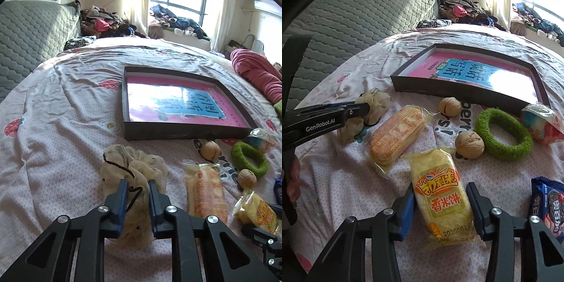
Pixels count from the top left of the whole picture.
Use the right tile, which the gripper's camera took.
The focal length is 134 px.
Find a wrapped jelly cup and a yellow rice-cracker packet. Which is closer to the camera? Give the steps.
Wrapped jelly cup: pixel (541, 124), depth ≈ 13.6 cm
Yellow rice-cracker packet: pixel (442, 195), depth ≈ 9.8 cm
Compare the depths: 9.8 < 13.6
Answer: yellow rice-cracker packet
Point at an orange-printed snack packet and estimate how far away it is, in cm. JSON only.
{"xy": [396, 134], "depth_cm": 14.1}
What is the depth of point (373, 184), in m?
0.134
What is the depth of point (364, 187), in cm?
13.1
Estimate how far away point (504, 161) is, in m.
0.141
